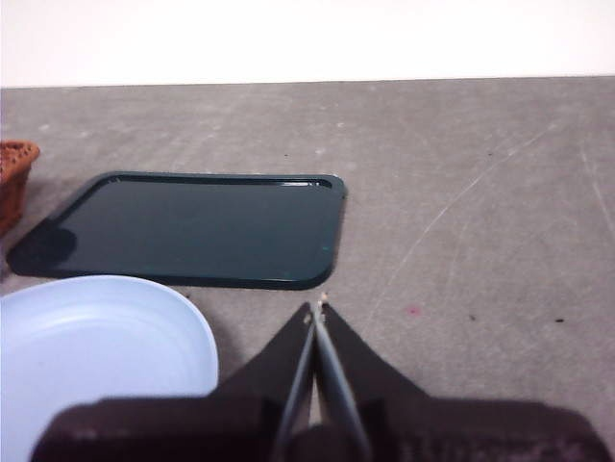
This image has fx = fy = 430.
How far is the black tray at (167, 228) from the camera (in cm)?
38.6
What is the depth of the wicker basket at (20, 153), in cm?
39.7
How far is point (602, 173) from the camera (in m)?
0.423
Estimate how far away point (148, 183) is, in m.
0.450
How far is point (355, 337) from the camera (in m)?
0.104
